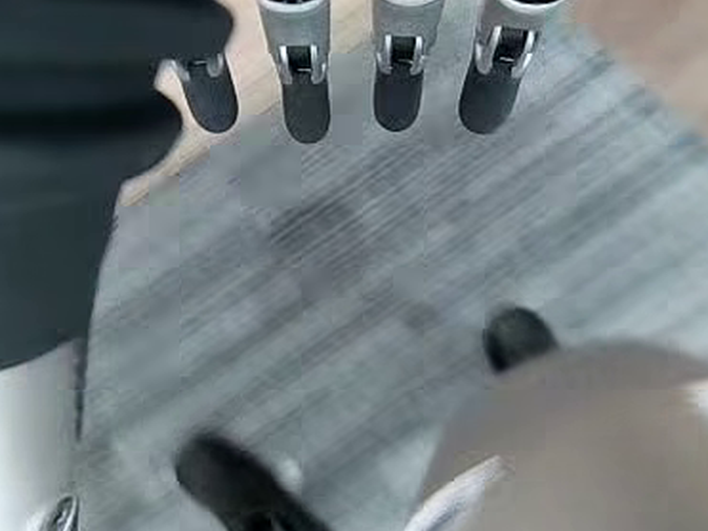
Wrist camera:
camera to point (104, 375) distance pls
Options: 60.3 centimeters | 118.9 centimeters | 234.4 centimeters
60.3 centimeters
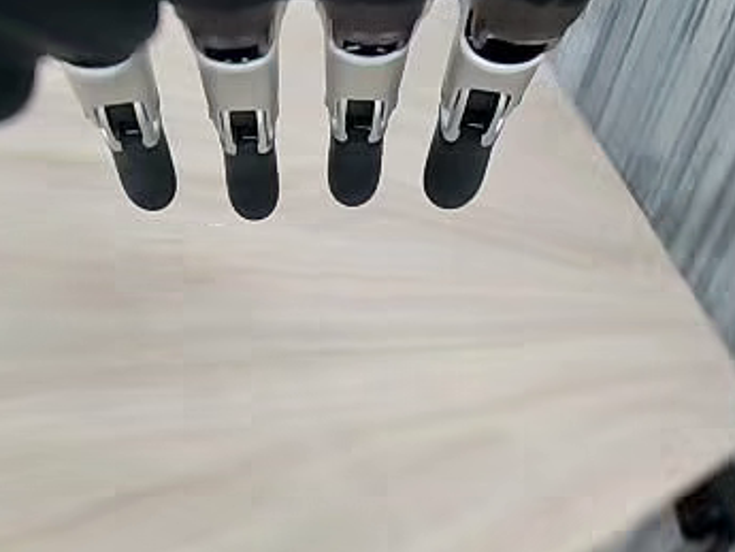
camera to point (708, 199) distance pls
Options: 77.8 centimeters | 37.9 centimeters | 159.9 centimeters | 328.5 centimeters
77.8 centimeters
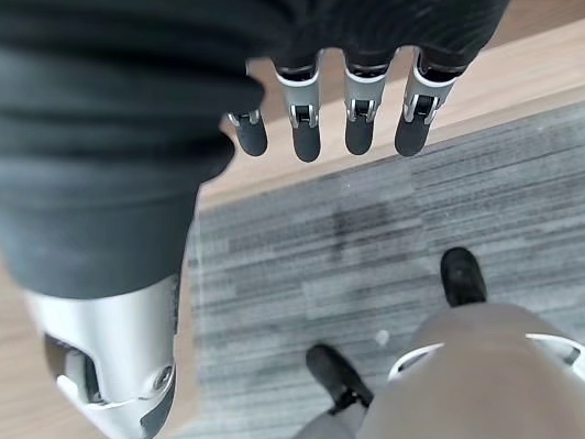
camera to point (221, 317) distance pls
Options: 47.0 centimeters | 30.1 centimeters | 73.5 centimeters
73.5 centimeters
